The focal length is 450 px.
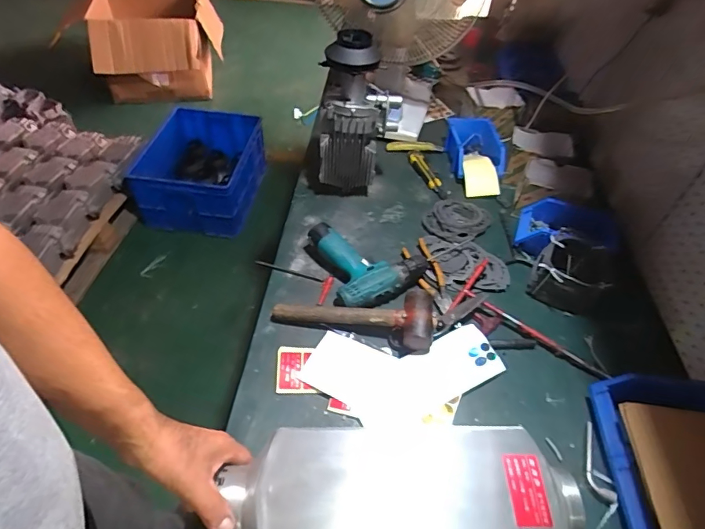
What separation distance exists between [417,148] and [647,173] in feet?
1.71

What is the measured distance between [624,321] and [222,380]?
1191mm

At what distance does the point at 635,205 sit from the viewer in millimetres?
989

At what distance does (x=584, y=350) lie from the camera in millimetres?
799

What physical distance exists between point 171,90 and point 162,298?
1.42 metres

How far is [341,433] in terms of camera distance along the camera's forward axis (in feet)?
1.57

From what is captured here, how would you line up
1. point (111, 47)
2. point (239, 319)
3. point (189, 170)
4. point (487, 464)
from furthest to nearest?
point (111, 47), point (189, 170), point (239, 319), point (487, 464)

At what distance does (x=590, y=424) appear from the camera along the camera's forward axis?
0.69 meters

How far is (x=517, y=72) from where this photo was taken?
1.47m

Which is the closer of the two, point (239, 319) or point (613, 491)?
point (613, 491)

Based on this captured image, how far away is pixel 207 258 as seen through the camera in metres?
1.77

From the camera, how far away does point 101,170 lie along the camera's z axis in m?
1.78

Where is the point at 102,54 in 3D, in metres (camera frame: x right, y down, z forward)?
(-1.262, -1.060, 2.261)

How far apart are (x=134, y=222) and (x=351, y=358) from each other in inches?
59.63

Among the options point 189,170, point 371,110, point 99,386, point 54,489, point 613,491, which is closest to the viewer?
point 54,489

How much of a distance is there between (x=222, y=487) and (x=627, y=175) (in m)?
1.04

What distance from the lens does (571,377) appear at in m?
0.75

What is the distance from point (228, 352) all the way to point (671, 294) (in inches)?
50.32

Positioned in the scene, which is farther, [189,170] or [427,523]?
[189,170]

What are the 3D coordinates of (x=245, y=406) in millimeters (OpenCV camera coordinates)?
(-162, 215, 681)

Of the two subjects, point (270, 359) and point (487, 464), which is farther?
point (270, 359)

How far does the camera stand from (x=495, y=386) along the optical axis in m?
0.74

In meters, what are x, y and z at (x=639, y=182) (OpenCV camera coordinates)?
(0.624, -0.178, 0.975)
